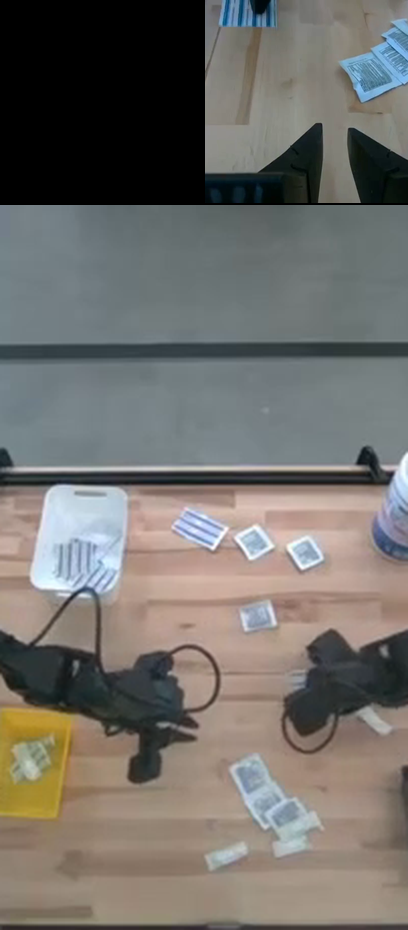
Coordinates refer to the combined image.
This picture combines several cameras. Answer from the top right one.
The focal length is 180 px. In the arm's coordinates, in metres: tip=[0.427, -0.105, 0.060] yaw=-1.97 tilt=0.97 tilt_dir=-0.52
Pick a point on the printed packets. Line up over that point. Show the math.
Printed packets: pixel (384, 62)
Going straight down, the gripper lands at: (322, 158)
Offset right in the image: about 0.070 m
Offset up in the image: about 0.107 m
Image right, in the arm's axes = (cos(yaw), sin(yaw)) = (cos(-1.97), sin(-1.97)) = (-0.389, -0.921)
Image up, in the arm's axes = (-sin(yaw), cos(yaw)) = (0.921, -0.389)
Move = offset right * image right + offset up * image up = 0.070 * (-0.389, -0.921) + 0.107 * (0.921, -0.389) = (0.071, -0.106) m
Target = tip + move = (0.427, -0.105) + (0.071, -0.106) = (0.498, -0.211) m
Length of the move = sqrt(0.071^2 + (-0.106)^2) = 0.128 m
Lined up already (within 0.02 m)? 0.128 >= 0.02, so no
